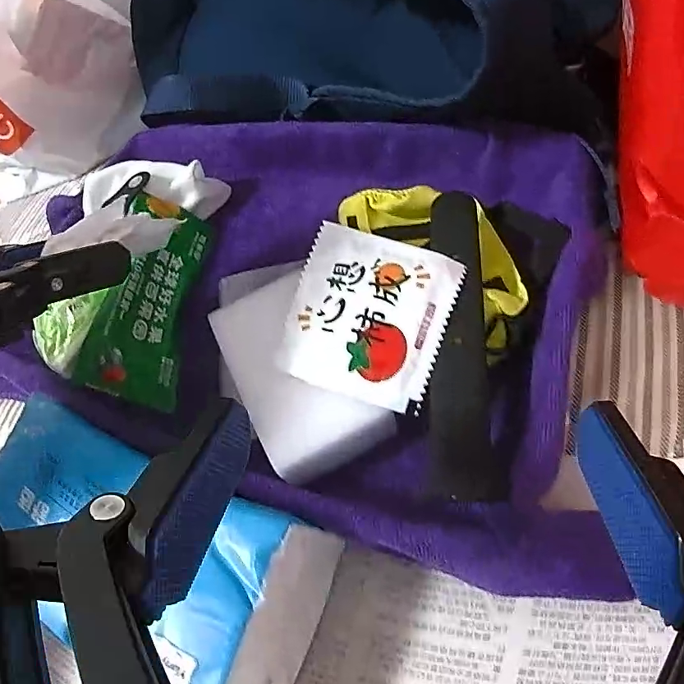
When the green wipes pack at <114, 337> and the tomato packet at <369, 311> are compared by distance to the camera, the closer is the tomato packet.
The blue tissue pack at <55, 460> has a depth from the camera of 15.5 cm.
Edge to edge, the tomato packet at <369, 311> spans 6.2 cm.
